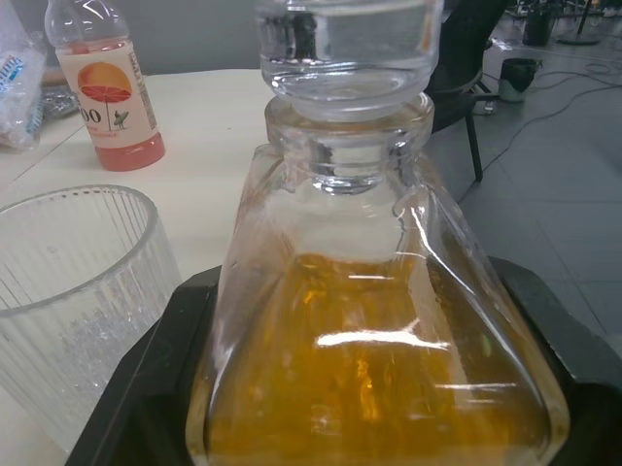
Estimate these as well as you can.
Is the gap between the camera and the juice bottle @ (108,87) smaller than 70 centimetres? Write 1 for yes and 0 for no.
1
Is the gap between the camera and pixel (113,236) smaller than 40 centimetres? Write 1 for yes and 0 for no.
1
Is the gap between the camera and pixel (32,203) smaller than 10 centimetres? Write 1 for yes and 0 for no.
0
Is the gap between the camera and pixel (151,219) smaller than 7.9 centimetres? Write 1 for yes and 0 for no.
0
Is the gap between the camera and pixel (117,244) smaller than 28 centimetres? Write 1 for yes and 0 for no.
1
